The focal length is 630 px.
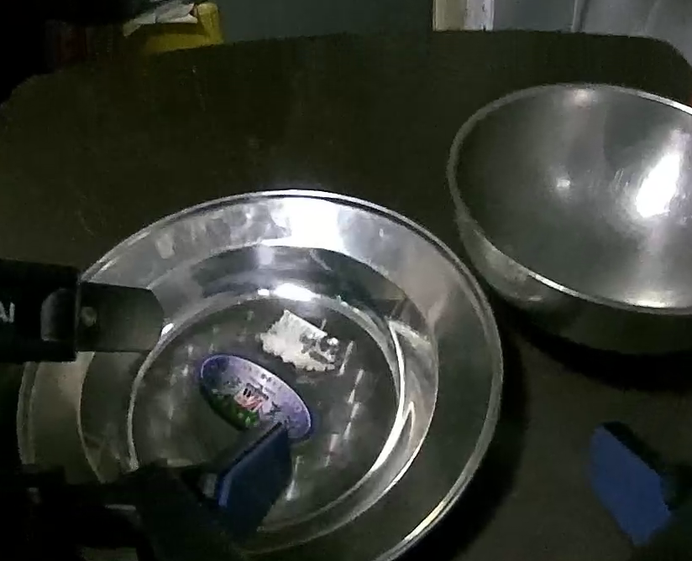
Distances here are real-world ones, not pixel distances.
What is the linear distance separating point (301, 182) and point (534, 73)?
16.4 cm

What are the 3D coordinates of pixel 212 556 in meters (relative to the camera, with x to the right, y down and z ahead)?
(-0.017, 0.033, 0.070)

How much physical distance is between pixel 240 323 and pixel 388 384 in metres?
0.061

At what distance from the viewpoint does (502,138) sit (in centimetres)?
22.9

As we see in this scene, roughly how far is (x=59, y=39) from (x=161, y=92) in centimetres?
142.2

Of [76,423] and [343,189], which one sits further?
[343,189]

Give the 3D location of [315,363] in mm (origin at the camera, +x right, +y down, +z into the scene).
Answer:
(-11, 28, 212)

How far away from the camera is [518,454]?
7.20 inches

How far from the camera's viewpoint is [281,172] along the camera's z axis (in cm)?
29.5

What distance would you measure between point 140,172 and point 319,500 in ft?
0.661

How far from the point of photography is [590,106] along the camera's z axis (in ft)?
0.762

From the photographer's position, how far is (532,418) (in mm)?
191

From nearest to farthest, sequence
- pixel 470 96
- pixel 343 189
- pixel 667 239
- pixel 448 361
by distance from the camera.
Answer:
1. pixel 448 361
2. pixel 667 239
3. pixel 343 189
4. pixel 470 96

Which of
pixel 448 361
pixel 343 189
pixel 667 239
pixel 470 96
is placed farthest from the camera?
pixel 470 96

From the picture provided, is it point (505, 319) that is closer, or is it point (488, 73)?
point (505, 319)

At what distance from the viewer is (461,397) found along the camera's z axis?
17.9cm

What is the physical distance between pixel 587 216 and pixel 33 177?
0.288 meters

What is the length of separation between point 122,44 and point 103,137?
1.369 meters

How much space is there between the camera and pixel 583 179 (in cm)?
23.4

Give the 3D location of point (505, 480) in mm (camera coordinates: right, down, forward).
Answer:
(47, 61, 178)

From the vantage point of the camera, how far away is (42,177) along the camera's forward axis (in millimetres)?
317

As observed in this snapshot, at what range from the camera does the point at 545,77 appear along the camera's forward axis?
0.340 meters
